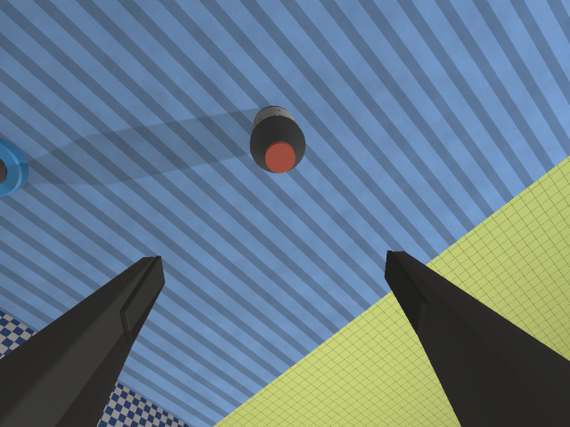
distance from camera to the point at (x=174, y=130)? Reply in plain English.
53 cm from the camera.
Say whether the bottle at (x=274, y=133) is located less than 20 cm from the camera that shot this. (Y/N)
N
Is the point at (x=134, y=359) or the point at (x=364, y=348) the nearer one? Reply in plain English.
Pretty sure it's the point at (x=134, y=359).
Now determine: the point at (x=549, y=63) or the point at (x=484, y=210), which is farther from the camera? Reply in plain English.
The point at (x=484, y=210), I'd say.
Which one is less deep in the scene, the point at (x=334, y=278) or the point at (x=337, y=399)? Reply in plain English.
That would be the point at (x=334, y=278).
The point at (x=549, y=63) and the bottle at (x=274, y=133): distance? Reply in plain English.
Around 46 cm.
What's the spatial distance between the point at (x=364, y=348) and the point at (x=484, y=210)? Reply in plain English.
Just about 137 cm.
